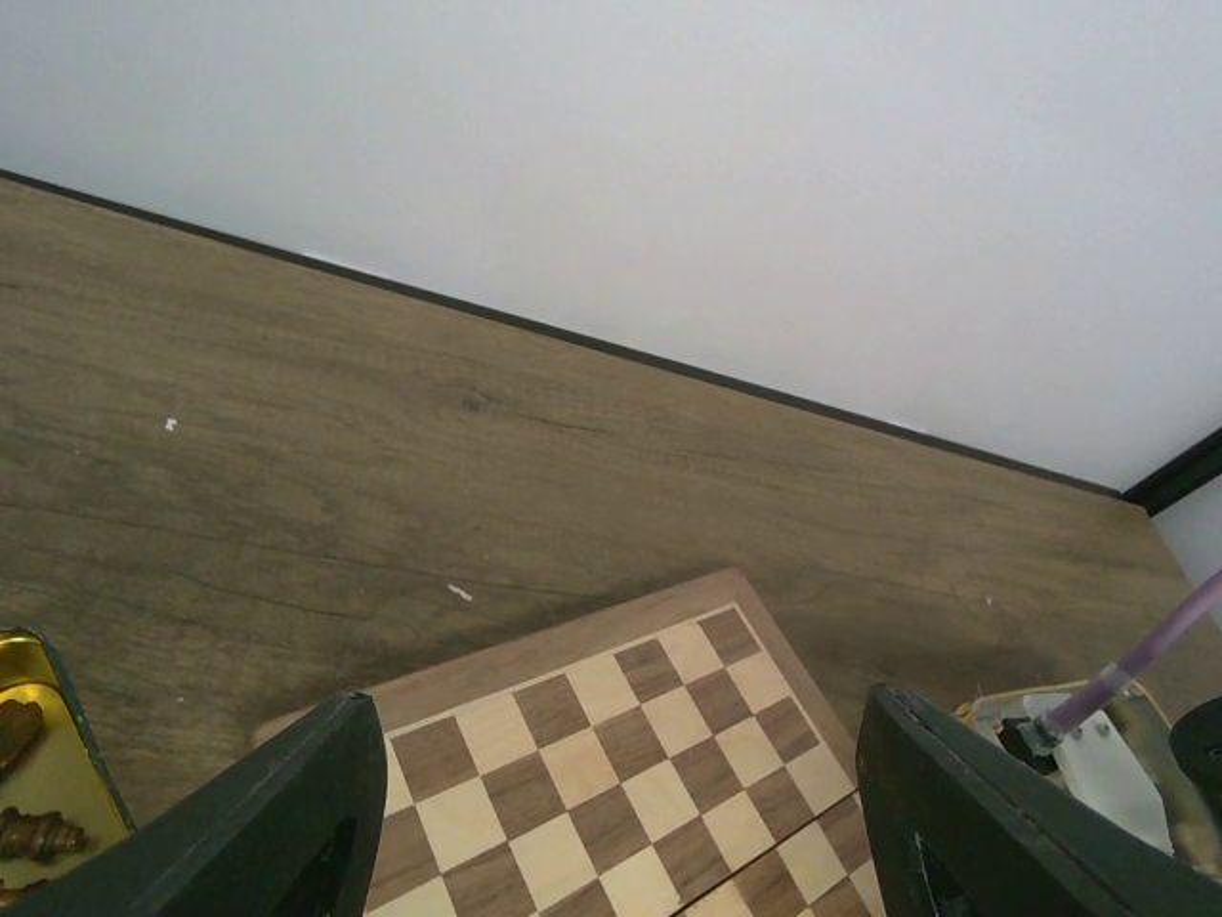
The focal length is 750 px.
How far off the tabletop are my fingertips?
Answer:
To bring its tips level with the tabletop, the hand must descend 10.8 inches.
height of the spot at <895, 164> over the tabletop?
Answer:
The spot at <895, 164> is 8.1 inches above the tabletop.
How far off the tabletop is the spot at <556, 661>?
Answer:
The spot at <556, 661> is 1.0 inches above the tabletop.
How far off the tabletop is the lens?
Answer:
The lens's height over the tabletop is 14.2 inches.
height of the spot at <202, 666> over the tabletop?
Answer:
Measured up from the tabletop, the spot at <202, 666> is at 0.0 inches.
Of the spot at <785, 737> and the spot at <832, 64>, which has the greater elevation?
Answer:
Of the spot at <785, 737> and the spot at <832, 64>, the spot at <832, 64> is higher.
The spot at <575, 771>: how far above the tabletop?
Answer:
Measured up from the tabletop, the spot at <575, 771> is at 1.0 inches.
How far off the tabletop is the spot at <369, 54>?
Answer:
Measured up from the tabletop, the spot at <369, 54> is at 5.7 inches.
